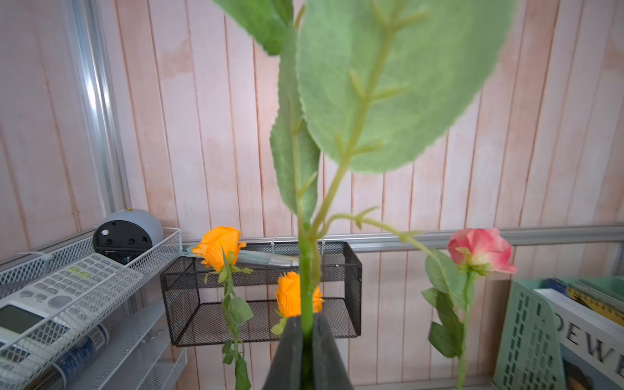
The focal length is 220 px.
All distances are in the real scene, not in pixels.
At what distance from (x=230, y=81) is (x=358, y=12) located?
1.530 ft

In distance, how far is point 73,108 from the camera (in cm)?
40.1

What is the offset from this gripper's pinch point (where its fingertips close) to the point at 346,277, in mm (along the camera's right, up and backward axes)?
(68, -75, -278)

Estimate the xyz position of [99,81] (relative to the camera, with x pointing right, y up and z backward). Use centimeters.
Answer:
(-39.0, 21.0, -41.2)

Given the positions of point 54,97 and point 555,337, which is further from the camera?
point 555,337

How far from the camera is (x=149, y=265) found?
354 mm

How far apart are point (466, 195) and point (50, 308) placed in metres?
0.727

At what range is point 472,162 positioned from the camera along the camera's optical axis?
1.651 feet

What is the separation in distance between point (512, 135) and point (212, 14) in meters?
0.682

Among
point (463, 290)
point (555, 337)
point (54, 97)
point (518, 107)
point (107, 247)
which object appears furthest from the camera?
point (518, 107)

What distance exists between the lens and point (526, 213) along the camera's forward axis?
1.735ft

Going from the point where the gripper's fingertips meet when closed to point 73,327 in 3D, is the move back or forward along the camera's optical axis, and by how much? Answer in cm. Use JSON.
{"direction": "forward", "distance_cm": 13.9}

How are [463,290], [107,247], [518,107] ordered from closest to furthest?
[463,290], [107,247], [518,107]

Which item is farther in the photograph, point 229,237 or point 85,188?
point 85,188

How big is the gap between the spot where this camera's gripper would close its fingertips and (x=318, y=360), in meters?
0.029

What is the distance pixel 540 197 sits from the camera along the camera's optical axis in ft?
1.714

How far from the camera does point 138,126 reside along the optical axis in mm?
446

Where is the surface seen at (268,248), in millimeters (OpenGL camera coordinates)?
(-80, -97, -462)

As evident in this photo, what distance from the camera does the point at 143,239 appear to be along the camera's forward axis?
1.155 ft

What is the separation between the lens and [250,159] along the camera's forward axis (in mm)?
473

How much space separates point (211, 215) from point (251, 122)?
21.1cm

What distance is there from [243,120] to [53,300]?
0.371 meters

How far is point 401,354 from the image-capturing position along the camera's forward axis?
1.891 ft

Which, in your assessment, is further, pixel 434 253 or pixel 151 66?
pixel 151 66

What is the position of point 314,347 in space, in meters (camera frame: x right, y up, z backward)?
(0.003, -0.047, -0.074)

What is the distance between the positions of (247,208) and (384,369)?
1.757 feet

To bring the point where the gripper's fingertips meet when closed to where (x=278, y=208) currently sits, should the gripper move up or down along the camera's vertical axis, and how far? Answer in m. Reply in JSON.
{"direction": "up", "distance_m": 0.031}
